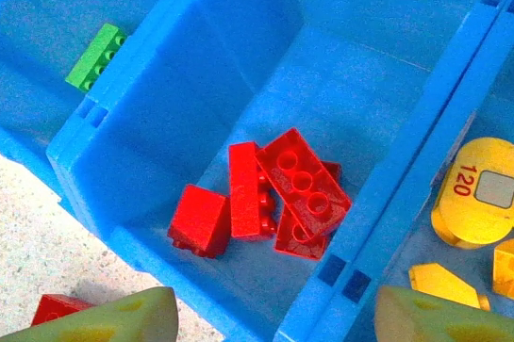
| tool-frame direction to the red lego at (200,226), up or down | down |
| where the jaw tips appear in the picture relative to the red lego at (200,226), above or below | below |
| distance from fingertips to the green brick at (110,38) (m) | 0.304 |
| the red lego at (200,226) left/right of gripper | left |
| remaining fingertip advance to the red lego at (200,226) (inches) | 5.2 |
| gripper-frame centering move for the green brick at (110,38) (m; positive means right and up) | [-0.141, 0.033] |
